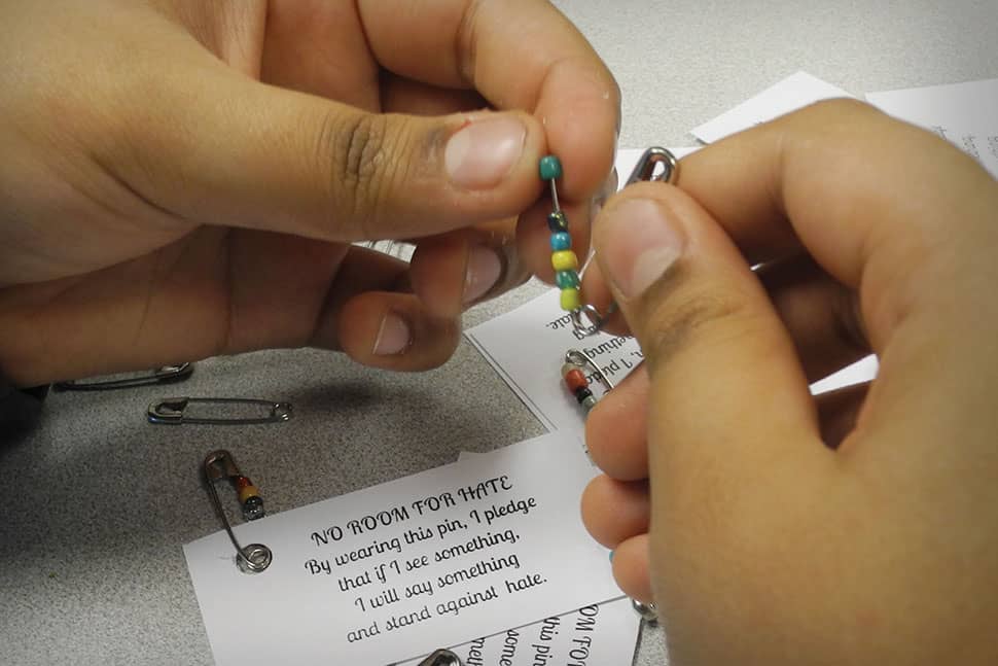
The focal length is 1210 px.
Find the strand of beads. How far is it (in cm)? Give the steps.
Location: (561, 240)
Opposite edges: (548, 155), (571, 310)
Span in pixels = sqrt((571 - 548)^2 + (310 - 155)^2) = 157 px
Physical span ≈ 2.5 cm
Distance from the camera = focal length * physical span / span in pixels = 1210 * 2.5 / 157 = 19.3 cm
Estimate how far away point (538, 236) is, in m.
0.20
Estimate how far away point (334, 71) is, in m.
0.24
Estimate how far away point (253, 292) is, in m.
0.25
